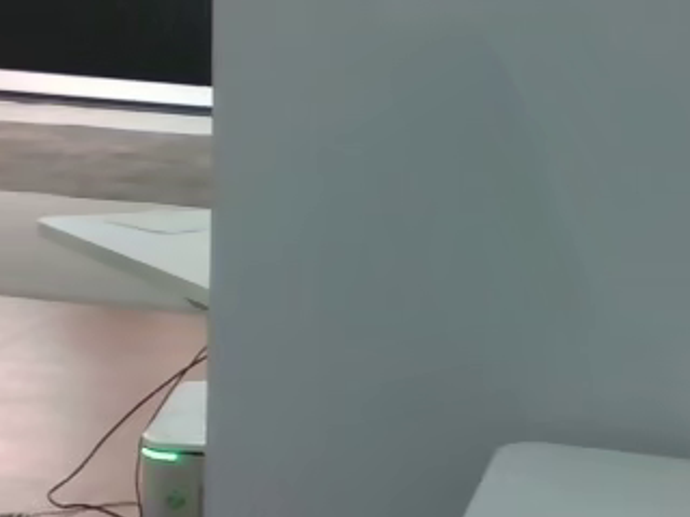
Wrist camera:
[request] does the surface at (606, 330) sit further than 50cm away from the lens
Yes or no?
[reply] Yes.
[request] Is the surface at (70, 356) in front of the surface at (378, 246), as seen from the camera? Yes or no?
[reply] No.
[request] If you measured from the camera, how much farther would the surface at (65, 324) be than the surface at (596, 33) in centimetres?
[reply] 282.4cm.
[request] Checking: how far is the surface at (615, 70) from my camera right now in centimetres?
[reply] 66.1cm.
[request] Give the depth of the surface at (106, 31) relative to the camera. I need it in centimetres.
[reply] 528.1cm.
